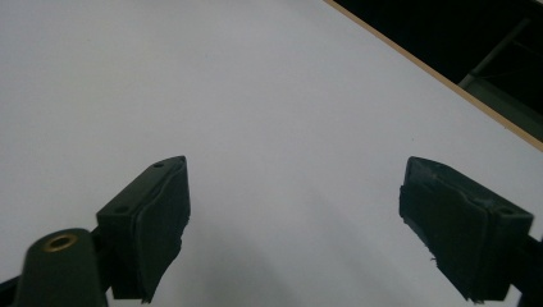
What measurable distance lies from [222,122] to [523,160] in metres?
0.312

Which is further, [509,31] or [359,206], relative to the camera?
[509,31]

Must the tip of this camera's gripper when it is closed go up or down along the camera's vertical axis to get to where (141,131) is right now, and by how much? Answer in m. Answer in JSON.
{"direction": "up", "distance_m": 0.019}

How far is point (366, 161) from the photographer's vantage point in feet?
0.665

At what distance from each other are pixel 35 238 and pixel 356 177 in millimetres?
171

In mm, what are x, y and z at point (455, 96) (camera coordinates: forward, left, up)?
(345, -230, 71)

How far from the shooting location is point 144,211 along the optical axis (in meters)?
0.063

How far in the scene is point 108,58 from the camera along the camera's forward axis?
0.620 ft

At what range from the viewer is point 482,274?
0.219 ft

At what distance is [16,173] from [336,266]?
153 millimetres

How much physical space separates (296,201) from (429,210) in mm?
83

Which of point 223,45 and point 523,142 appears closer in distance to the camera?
point 223,45

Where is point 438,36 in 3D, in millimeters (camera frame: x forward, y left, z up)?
(1340, -813, 568)

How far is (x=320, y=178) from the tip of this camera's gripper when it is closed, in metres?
0.069

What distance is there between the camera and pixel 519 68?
52.07 inches

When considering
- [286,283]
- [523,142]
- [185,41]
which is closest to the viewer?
[286,283]

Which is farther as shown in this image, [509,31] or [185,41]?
[509,31]

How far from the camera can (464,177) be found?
0.081 m

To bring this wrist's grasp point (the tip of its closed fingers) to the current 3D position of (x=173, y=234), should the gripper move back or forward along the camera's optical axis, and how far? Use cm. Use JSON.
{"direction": "back", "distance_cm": 3.2}

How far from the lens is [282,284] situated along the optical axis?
12.5 cm

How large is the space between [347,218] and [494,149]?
225 millimetres

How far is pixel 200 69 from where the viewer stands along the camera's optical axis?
213 millimetres

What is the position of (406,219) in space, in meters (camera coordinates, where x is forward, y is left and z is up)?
(0.095, -0.047, -0.023)

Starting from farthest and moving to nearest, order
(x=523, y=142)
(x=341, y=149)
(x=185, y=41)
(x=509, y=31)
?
1. (x=509, y=31)
2. (x=523, y=142)
3. (x=185, y=41)
4. (x=341, y=149)

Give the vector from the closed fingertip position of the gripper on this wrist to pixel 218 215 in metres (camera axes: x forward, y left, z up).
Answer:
(0.025, 0.035, -0.024)

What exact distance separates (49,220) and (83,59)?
11.7 cm

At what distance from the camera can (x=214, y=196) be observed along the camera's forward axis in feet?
0.472
